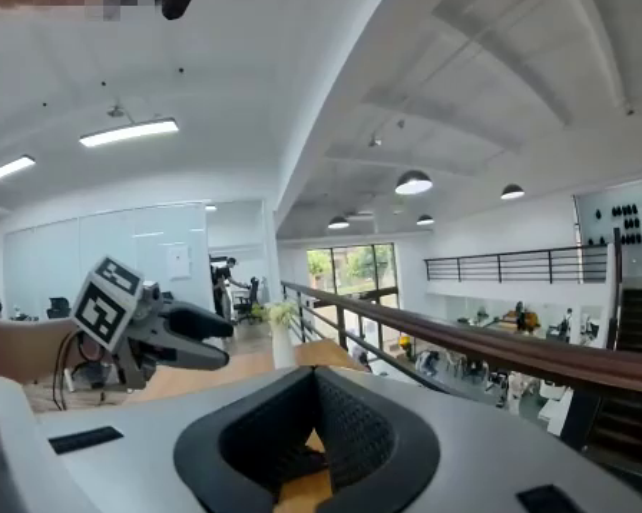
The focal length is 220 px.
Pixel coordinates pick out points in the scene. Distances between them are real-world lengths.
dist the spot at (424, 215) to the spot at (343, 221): 306.9 cm
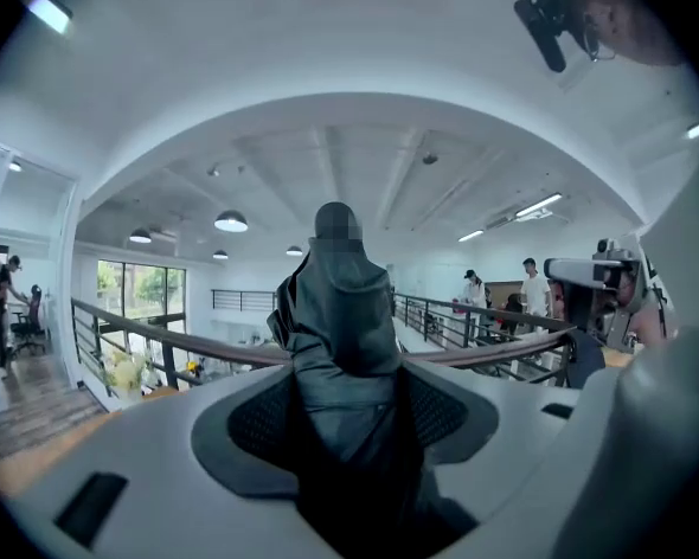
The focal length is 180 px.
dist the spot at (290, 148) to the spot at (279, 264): 486.8 cm
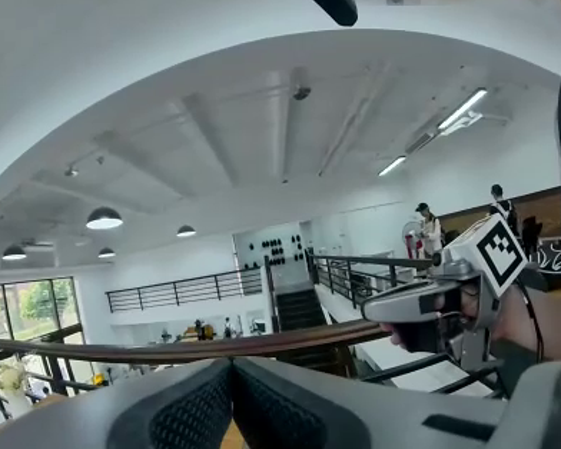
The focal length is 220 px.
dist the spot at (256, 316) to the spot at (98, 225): 562.6 cm
